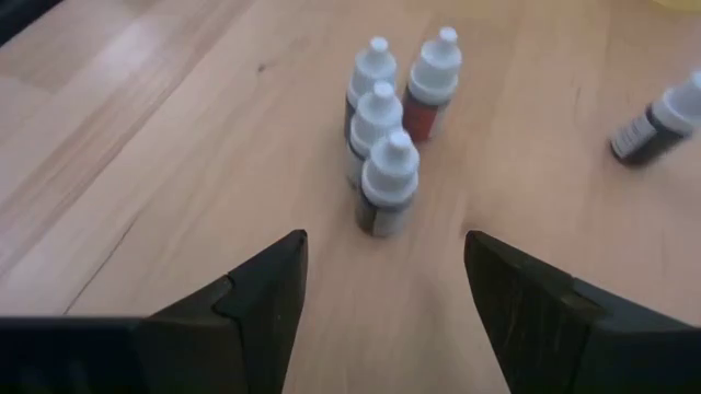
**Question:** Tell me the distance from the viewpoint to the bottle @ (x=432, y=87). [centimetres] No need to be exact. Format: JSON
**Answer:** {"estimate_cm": 13}

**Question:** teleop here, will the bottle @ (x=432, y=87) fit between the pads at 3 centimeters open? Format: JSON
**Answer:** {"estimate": true}

